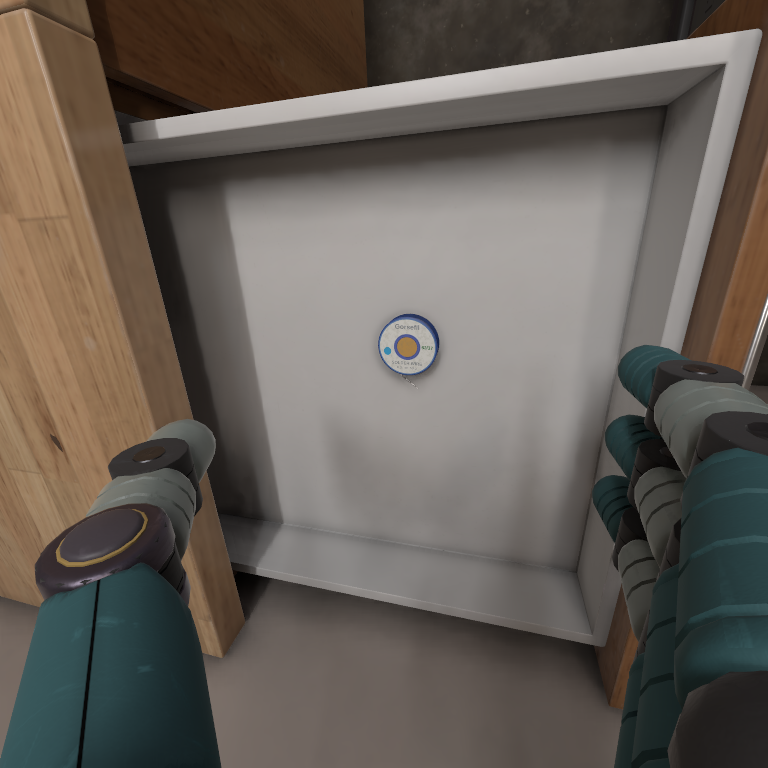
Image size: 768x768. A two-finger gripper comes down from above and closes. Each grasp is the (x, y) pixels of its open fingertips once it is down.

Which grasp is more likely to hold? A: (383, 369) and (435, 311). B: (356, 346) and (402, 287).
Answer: A

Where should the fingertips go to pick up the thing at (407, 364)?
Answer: [[376, 318], [443, 367]]

